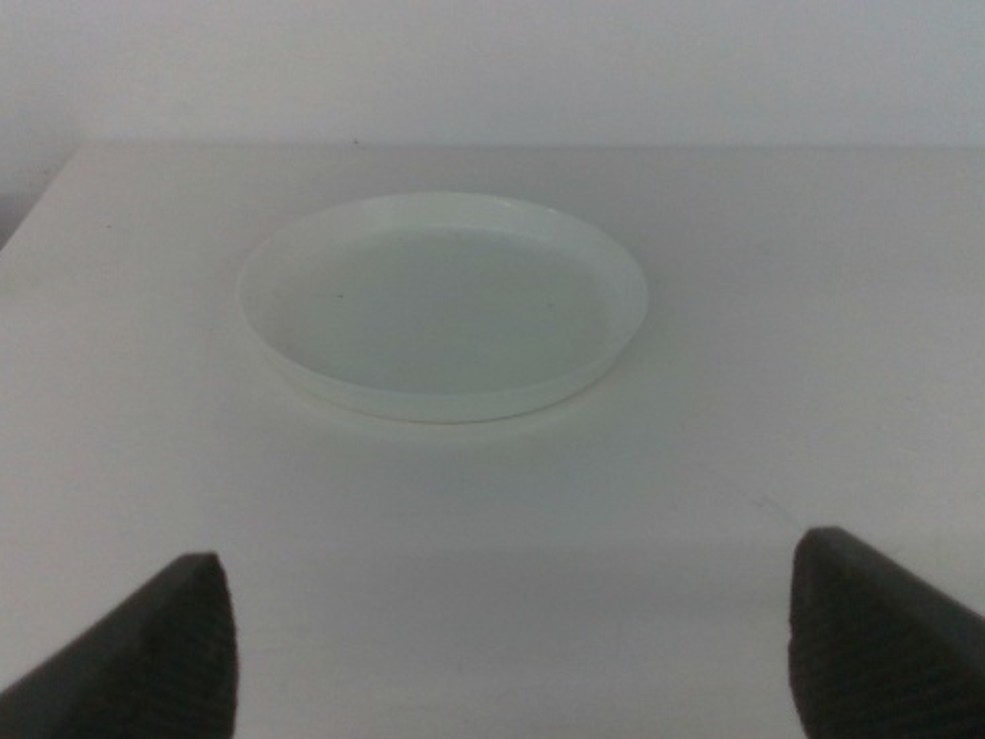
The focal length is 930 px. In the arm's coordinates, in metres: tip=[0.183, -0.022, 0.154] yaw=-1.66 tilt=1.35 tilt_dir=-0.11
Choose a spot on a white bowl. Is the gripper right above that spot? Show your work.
White bowl: pixel (442, 306)
Spot straight below the gripper: below the picture
Offset right in the picture ≈ -0.016 m
Offset up in the picture ≈ 0.297 m
Picture right, in the arm's axes = (cos(yaw), sin(yaw)) = (cos(-1.66), sin(-1.66)) = (-0.089, -0.996)
Picture up, in the arm's axes = (-sin(yaw), cos(yaw)) = (0.996, -0.089)
Move = offset right × picture right + offset up × picture up = -0.016 × (-0.089, -0.996) + 0.297 × (0.996, -0.089) = (0.297, -0.010) m
Goal = tip + move = (0.183, -0.022) + (0.297, -0.010) = (0.480, -0.032) m
Length of the move = √(0.297² + (-0.010)²) = 0.297 m
Lined up (within 0.02 m)? 0.297 ≥ 0.02, so no
